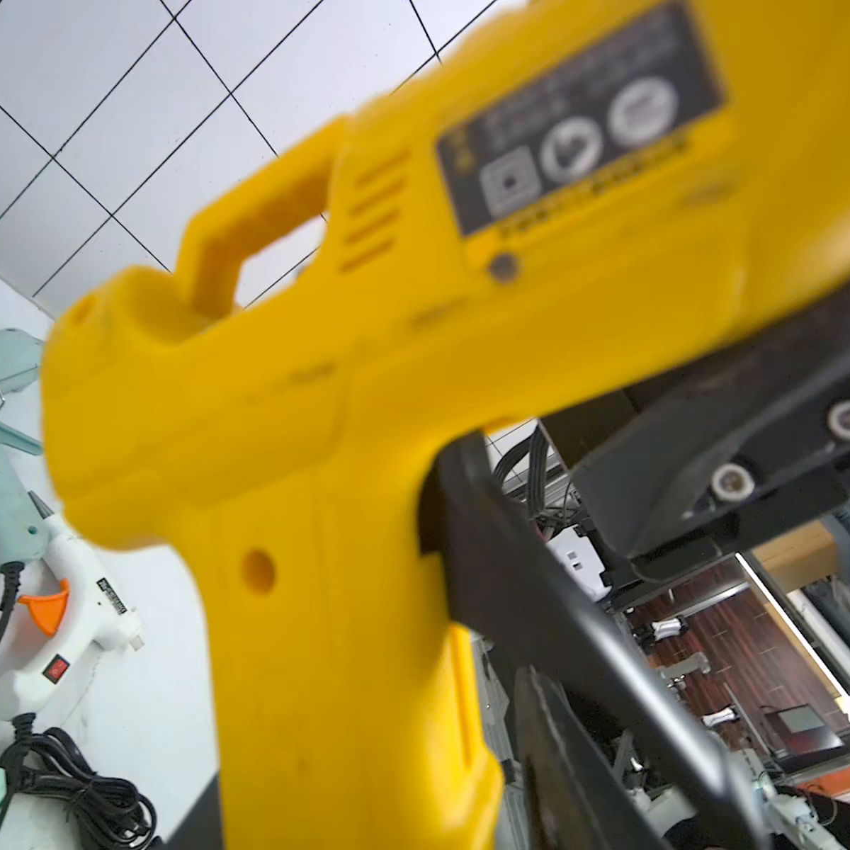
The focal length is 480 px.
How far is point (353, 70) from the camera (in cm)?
42.3
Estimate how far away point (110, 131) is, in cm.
42.5
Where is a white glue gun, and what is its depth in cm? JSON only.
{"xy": [87, 615], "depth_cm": 32.0}
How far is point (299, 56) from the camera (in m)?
0.412
